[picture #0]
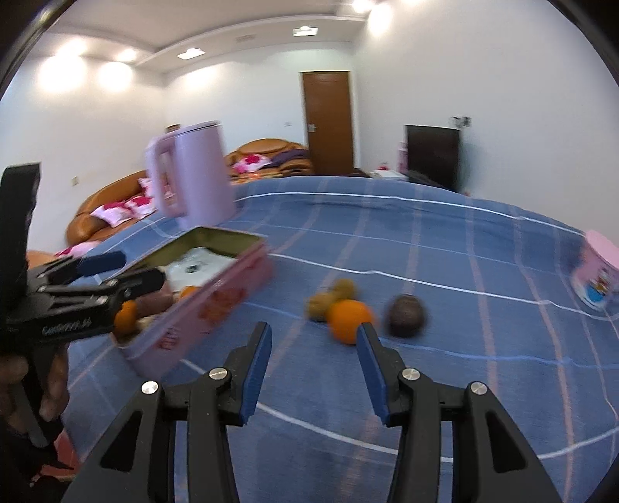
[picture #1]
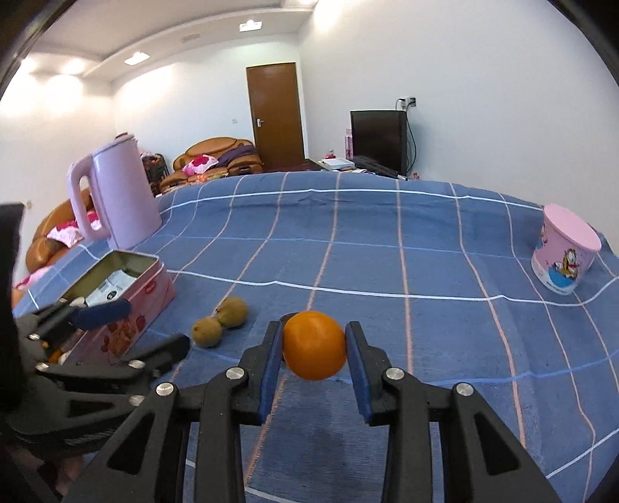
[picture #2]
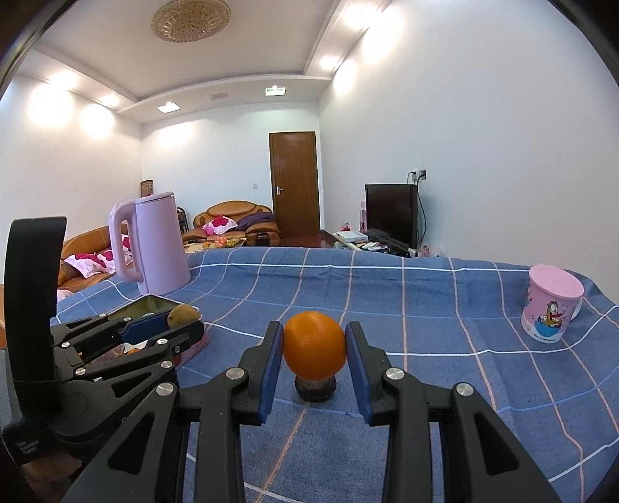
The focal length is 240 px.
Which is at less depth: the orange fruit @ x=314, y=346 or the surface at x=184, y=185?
the orange fruit @ x=314, y=346

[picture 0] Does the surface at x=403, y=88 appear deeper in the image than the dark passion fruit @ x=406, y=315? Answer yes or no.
yes

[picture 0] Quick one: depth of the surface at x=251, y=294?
25.6 centimetres

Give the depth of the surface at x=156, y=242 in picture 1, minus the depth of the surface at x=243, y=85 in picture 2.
-250.7 centimetres

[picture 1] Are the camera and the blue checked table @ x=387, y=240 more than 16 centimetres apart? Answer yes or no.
yes

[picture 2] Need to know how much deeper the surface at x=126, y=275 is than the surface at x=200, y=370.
14.1 centimetres

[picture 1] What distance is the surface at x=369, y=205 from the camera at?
31.8 centimetres

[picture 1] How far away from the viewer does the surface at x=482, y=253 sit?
25.5 centimetres

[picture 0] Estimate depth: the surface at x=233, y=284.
22.9 centimetres

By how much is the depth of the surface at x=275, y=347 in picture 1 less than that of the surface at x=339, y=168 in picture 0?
406.7 centimetres

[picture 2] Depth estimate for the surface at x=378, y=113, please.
187.7 centimetres

